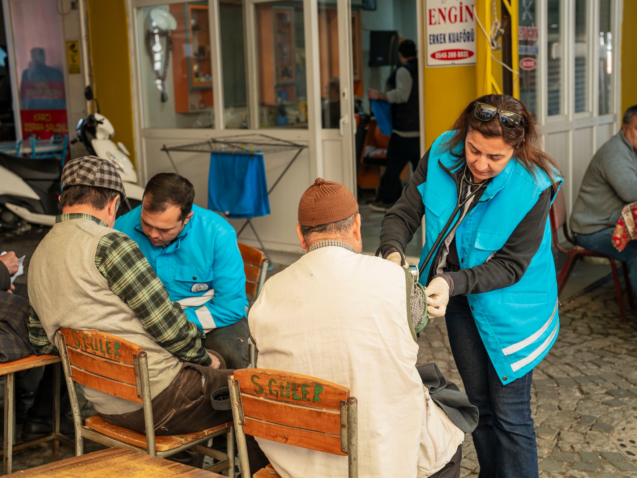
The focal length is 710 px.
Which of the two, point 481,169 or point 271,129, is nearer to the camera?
point 481,169

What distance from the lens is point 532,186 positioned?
7.32ft

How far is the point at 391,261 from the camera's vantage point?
2132 mm

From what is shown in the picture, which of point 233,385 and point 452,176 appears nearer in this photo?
point 233,385

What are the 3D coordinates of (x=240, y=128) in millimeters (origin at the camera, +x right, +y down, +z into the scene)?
(-748, -1062, 6832)

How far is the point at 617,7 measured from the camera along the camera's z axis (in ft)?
24.2

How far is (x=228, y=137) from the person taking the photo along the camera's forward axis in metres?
6.84

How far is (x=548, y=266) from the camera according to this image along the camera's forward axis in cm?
237

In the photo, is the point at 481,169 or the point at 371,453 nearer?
the point at 371,453

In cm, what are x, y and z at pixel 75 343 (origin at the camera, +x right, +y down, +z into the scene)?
(-81, 35, 237)

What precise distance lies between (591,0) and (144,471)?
6.57m

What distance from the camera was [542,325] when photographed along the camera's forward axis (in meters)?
2.38

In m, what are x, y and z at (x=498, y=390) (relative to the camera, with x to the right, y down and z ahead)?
(0.60, 0.50, 2.37)

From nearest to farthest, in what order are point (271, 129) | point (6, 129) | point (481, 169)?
point (481, 169) → point (271, 129) → point (6, 129)

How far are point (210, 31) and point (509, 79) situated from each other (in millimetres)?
2999

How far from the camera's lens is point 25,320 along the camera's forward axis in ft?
9.09

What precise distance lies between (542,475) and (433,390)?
112 centimetres

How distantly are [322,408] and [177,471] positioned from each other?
15.2 inches

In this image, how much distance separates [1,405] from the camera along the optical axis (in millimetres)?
3805

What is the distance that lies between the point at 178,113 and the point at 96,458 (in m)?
5.93

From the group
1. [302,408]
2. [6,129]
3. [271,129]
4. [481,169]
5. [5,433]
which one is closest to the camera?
[302,408]

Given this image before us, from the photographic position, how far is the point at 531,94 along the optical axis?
6.22m

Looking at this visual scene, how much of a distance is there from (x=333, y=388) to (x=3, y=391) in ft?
9.76
